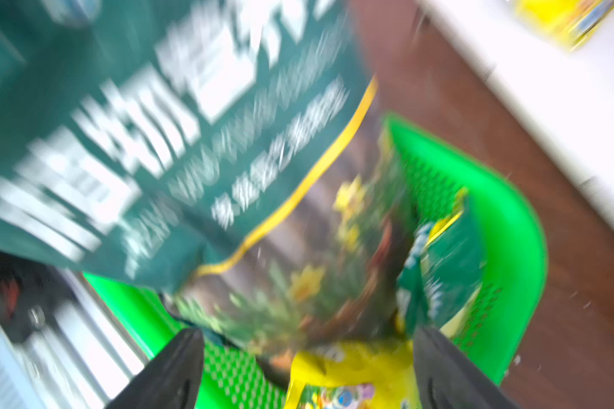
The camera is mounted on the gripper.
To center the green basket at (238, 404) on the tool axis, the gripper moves 0.038 m left and 0.136 m down.
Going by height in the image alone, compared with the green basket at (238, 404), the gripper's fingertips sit higher.
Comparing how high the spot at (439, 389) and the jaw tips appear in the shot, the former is lower.
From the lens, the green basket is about 0.204 m away.
